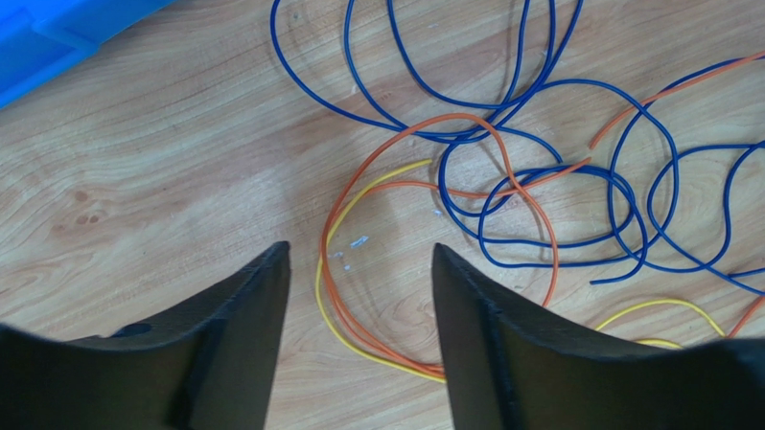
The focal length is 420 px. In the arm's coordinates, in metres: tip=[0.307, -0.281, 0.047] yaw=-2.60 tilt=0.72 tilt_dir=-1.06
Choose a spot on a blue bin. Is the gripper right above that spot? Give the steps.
Blue bin: pixel (34, 18)
Spot straight below the gripper: (358, 230)
Offset right in the image: about -0.093 m
Offset up in the image: about 0.074 m
Image right, in the arm's axes = (cos(yaw), sin(yaw)) = (cos(-2.60), sin(-2.60)) = (-0.857, -0.516)
Image up, in the arm's axes = (-sin(yaw), cos(yaw)) = (0.516, -0.857)
Move = offset right * image right + offset up * image up = -0.093 * (-0.857, -0.516) + 0.074 * (0.516, -0.857) = (0.118, -0.015) m
Target = tip + move = (0.307, -0.281) + (0.118, -0.015) = (0.425, -0.296) m
Distance to move = sqrt(0.118^2 + (-0.015)^2) = 0.119 m
Lined up (within 0.02 m)? 0.119 >= 0.02, so no
